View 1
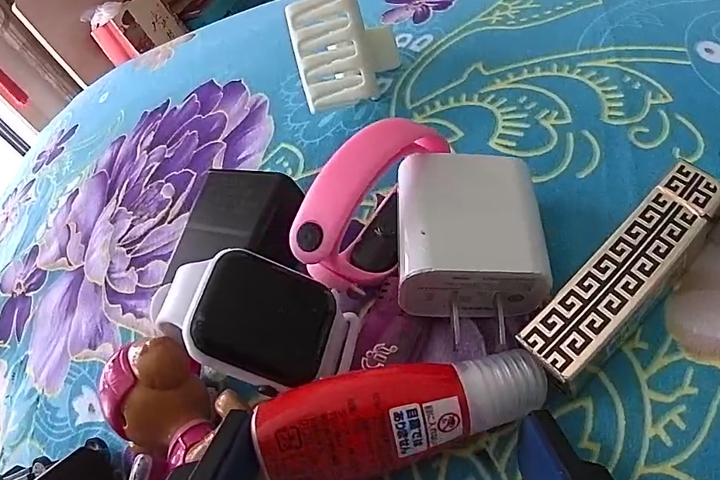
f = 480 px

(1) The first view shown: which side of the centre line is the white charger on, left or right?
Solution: right
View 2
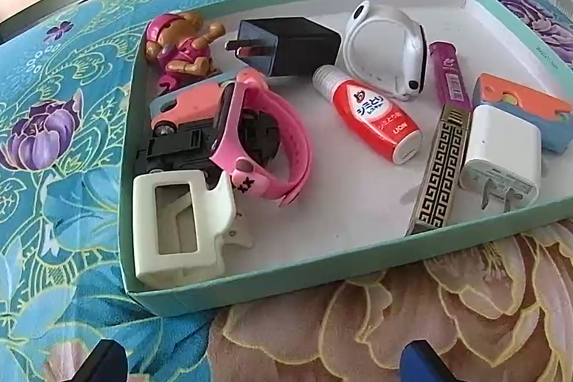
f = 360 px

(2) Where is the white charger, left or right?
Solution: right
